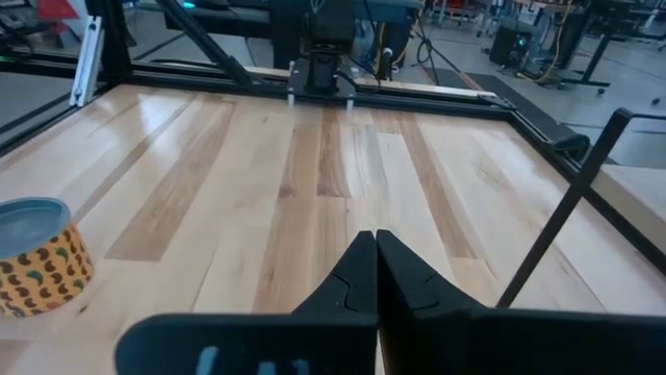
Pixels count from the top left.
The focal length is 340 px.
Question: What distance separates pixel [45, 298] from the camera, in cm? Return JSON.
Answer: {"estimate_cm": 23.3}

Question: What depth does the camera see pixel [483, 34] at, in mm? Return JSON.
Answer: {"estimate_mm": 4579}

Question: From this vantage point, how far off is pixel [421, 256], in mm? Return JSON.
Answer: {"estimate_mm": 324}

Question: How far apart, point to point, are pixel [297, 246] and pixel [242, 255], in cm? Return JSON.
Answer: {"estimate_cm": 5.0}

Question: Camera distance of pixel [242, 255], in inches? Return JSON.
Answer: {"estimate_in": 11.9}

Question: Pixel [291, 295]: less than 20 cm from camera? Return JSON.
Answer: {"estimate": false}

